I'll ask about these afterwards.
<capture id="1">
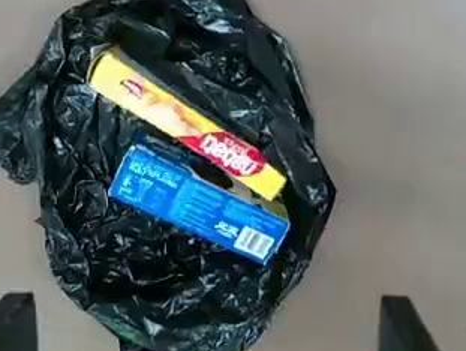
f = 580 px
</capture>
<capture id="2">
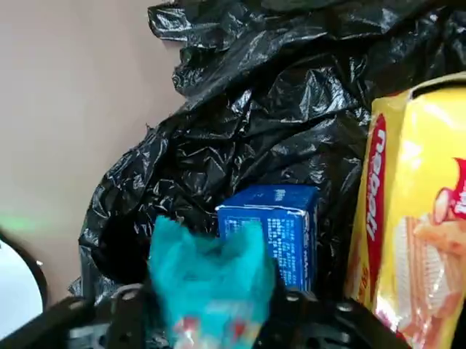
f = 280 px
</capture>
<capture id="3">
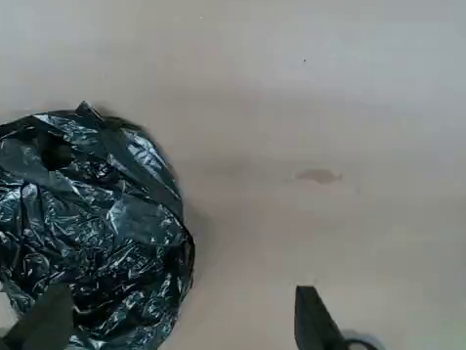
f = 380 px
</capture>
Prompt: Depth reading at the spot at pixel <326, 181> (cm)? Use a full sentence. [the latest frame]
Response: The range from the camera to the spot at pixel <326, 181> is 66.7 centimeters.

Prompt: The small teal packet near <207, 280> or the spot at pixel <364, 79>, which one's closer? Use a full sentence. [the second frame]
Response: In the depth comparison of the spot at pixel <364, 79> and the small teal packet near <207, 280>, the closer one is the small teal packet near <207, 280>.

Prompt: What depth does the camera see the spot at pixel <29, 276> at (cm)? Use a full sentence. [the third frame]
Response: Measured from the camera, the spot at pixel <29, 276> is 55.7 centimeters away.

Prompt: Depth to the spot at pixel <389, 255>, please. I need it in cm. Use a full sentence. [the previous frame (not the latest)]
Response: The depth at the spot at pixel <389, 255> is 11.7 centimeters.

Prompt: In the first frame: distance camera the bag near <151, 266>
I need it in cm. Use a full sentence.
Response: The bag near <151, 266> appears at a camera distance of 65.2 centimeters.

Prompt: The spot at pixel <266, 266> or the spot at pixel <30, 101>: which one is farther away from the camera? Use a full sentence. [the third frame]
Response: Comparing how far the spot at pixel <266, 266> and the spot at pixel <30, 101> are from the camera, the farther is the spot at pixel <266, 266>.

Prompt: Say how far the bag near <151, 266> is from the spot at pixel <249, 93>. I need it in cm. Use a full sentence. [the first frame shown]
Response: The 3D distance between the bag near <151, 266> and the spot at pixel <249, 93> comes to 24.1 centimeters.

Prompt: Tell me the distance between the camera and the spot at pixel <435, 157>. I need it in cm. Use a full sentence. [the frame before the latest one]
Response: Measured from the camera, the spot at pixel <435, 157> is 10.1 centimeters away.

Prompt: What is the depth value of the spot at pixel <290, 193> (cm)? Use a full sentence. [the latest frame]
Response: The spot at pixel <290, 193> sits 65.5 centimeters from the camera.

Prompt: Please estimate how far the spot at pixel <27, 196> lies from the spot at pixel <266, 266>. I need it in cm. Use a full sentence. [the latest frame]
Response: The Euclidean distance from the spot at pixel <27, 196> to the spot at pixel <266, 266> measures 41.2 centimeters.

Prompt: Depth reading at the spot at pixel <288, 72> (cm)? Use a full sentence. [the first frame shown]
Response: The spot at pixel <288, 72> appears at a camera distance of 57.4 centimeters.

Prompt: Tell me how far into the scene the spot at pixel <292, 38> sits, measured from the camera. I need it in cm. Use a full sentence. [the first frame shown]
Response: By my estimate, the spot at pixel <292, 38> is 58.4 centimeters from the camera.

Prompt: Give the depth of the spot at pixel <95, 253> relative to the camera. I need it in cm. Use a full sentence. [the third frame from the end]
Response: The picture puts the spot at pixel <95, 253> at a depth of 64.0 centimeters.

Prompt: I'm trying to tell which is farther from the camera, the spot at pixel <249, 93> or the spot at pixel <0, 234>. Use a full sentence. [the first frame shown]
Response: For the spot at pixel <249, 93> versus the spot at pixel <0, 234>, the deeper object is the spot at pixel <0, 234>.

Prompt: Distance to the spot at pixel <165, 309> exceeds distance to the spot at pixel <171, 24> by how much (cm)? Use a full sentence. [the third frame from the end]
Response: With the spot at pixel <171, 24> set to zero depth, the spot at pixel <165, 309> sits at 10.1 centimeters.

